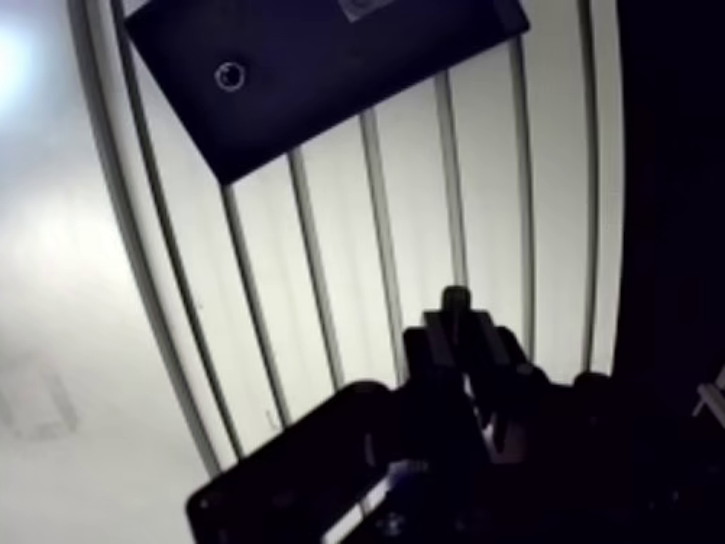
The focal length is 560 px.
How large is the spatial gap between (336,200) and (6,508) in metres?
0.520

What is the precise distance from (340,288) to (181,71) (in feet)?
0.603

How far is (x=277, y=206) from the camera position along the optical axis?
0.368 m

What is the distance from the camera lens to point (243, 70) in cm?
32.1

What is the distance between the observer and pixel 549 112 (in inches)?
13.31

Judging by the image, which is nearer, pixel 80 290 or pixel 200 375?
pixel 80 290

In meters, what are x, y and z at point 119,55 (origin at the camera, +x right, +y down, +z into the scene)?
(-0.161, -0.144, 0.323)

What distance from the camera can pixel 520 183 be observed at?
0.363 m

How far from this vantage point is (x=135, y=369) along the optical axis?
0.410m

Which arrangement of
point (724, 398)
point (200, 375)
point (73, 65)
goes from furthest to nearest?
point (724, 398), point (200, 375), point (73, 65)

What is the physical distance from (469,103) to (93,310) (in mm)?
309

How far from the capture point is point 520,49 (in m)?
0.327

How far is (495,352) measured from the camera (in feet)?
0.486

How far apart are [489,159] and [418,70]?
0.077 m

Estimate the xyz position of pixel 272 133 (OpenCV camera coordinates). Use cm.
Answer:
(-5.6, -8.7, 34.0)

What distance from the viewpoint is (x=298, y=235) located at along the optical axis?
376 mm

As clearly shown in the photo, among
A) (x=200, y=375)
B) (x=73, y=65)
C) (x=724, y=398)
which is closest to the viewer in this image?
(x=73, y=65)

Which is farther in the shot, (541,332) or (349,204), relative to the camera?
(541,332)

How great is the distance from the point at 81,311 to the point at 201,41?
22.2 cm

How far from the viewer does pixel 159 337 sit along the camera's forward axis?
1.317ft

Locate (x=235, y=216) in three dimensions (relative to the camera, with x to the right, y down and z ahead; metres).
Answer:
(-0.088, -0.039, 0.376)

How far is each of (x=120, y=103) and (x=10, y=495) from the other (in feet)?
1.475

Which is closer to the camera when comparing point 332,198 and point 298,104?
point 298,104
